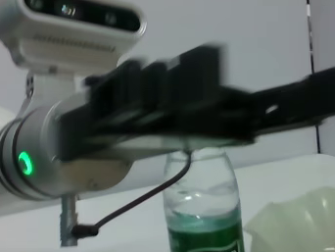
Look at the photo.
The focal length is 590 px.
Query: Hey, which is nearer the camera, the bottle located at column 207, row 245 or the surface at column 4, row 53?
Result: The bottle located at column 207, row 245
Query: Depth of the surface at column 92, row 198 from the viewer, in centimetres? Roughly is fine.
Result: 88 centimetres
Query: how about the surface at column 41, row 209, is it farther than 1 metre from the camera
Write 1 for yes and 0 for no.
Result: 0
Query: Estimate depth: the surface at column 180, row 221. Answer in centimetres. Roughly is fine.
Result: 44 centimetres
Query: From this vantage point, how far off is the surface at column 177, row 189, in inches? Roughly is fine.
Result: 17 inches
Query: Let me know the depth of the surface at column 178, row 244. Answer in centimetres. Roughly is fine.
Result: 45 centimetres
